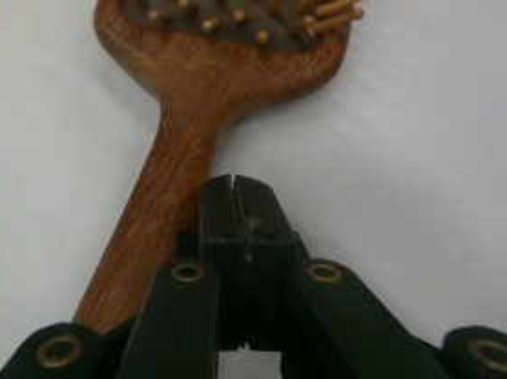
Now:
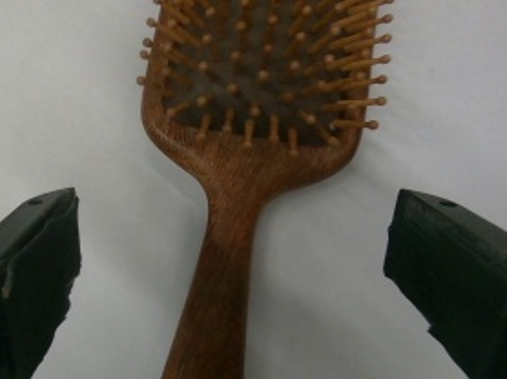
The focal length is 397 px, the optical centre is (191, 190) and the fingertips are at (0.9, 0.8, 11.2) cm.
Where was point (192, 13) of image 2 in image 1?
out of view
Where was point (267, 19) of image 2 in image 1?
out of view
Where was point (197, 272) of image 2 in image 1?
[140, 180]
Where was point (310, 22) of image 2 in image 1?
out of view
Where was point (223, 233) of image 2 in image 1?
[175, 136]
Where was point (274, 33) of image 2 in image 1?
out of view
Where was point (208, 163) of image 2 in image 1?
[163, 63]
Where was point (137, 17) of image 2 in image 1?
out of view
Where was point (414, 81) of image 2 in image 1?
[405, 26]
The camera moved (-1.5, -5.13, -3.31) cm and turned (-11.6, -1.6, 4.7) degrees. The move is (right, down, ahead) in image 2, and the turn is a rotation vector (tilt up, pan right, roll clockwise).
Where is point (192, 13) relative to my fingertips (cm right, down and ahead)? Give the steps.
Match in image 1: out of view, so can't triangulate
Estimated depth ≈ 14.5 cm
Right of the camera = (x - centre x) × depth / focal length = (192 - 191) × 14.5 / 397 = 0.0 cm
Down from the camera = (y - centre y) × depth / focal length = (13 - 190) × 14.5 / 397 = -6.5 cm
From the fingertips = (right, down, depth) - fingertips = (0.0, -6.5, 14.5) - (0.9, 0.8, 11.2) = (-0.9, -7.3, 3.3) cm
Between the fingers? no
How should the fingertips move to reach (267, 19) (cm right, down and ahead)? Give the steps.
Match in image 1: out of view, so can't triangulate
Estimated depth ≈ 14.4 cm
Right of the camera = (x - centre x) × depth / focal length = (267 - 191) × 14.4 / 397 = 2.8 cm
Down from the camera = (y - centre y) × depth / focal length = (19 - 190) × 14.4 / 397 = -6.2 cm
From the fingertips = (right, down, depth) - fingertips = (2.8, -6.2, 14.4) - (0.9, 0.8, 11.2) = (1.9, -7.0, 3.2) cm
Between the fingers? no
